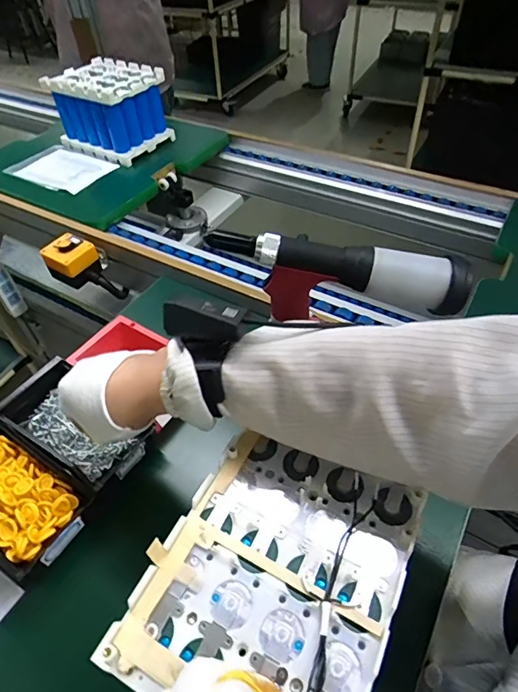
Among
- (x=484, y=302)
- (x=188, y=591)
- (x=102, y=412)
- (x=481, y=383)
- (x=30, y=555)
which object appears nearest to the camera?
(x=481, y=383)

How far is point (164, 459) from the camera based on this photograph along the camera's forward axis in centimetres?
57.6

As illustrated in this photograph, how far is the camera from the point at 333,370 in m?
0.327

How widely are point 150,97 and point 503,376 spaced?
1.027 metres

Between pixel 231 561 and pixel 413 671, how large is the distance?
22.7 centimetres

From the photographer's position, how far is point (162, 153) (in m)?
1.098

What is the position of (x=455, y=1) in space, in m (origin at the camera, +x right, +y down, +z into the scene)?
(0.818, -1.428, 1.820)

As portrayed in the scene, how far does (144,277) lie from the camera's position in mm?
861

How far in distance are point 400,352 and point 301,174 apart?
845mm

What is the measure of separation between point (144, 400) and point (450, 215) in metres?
0.817

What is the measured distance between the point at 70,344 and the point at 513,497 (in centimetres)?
131.1

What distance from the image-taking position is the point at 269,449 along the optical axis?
414 millimetres

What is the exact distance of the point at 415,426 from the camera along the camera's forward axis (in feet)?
1.026

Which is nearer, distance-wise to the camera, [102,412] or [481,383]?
[481,383]

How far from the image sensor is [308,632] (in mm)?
317

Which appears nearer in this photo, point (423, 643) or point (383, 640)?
point (383, 640)

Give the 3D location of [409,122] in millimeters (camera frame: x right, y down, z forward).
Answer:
(829, -1234, 2417)

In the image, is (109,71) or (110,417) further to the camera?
(109,71)

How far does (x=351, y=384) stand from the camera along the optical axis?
321mm

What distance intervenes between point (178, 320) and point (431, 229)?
2.528 feet

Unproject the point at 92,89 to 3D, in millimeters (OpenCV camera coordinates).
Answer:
(-364, -558, 956)

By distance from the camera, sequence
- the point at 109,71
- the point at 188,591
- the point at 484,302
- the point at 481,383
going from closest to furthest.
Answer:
the point at 481,383
the point at 188,591
the point at 484,302
the point at 109,71

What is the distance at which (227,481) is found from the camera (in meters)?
0.392
